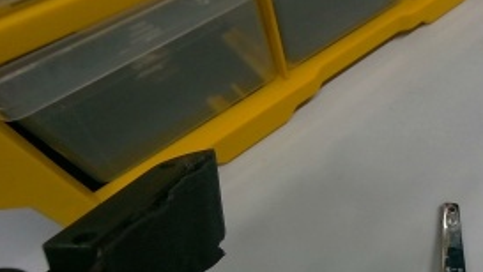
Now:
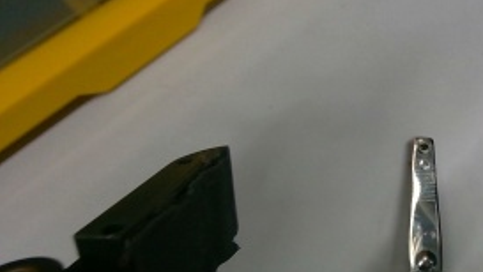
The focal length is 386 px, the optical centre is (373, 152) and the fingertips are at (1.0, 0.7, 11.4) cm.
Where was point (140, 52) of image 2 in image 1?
[250, 137]
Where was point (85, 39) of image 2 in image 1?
[219, 128]
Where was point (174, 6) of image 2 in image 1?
[278, 107]
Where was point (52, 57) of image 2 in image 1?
[197, 139]
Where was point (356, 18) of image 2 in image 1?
[400, 118]
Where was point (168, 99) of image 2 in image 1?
[267, 170]
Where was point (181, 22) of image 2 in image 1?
[279, 117]
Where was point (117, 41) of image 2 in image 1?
[239, 129]
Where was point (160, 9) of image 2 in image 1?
[269, 109]
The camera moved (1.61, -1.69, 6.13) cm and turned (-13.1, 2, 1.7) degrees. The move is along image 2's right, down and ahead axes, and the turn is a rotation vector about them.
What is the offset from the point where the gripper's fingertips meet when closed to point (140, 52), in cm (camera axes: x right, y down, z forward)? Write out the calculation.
In image 1: (250, 137)
Lens distortion: small
With the camera's turn undone = (250, 137) rotated by (13.1, -2, -1.7) degrees = (229, 50)
Disparity in x = 229 - 140 = 89 px
Pixels from centre = 229 - 373 = -144 px
Depth = (focal length * move right - pixels from centre * move ahead) / disparity = (386 * 1.61 - (-144) * 6.13) / 89 = (621.46 - (-882.72)) / 89 = 1504.18 / 89 = 16.9 cm
Right of the camera ≈ -10.3 cm
Down from the camera ≈ -4.5 cm
From the fingertips = (right, down, depth) - fingertips = (-10.3, -4.5, 16.9) - (1.0, 0.7, 11.4) = (-11.3, -5.2, 5.5) cm
If I closed now, would that point be between the fingertips? no
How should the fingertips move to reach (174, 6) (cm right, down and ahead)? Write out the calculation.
In image 1: (278, 107)
Lens distortion: small
With the camera's turn undone = (278, 107) rotated by (13.1, -2, -1.7) degrees = (255, 16)
Disparity in x = 255 - 174 = 81 px
Pixels from centre = 255 - 373 = -118 px
Depth = (focal length * move right - pixels from centre * move ahead) / disparity = (386 * 1.61 - (-118) * 6.13) / 81 = (621.46 - (-723.34)) / 81 = 1344.8 / 81 = 16.6 cm
Right of the camera = (x - centre x) * depth / focal length = (174 - 373) * 16.6 / 386 = -8.6 cm
Down from the camera = (y - centre y) * depth / focal length = (6 - 152) * 16.6 / 386 = -6.3 cm
From the fingertips = (right, down, depth) - fingertips = (-8.6, -6.3, 16.6) - (1.0, 0.7, 11.4) = (-9.6, -7.0, 5.2) cm
If I closed now, would that point be between the fingertips? no
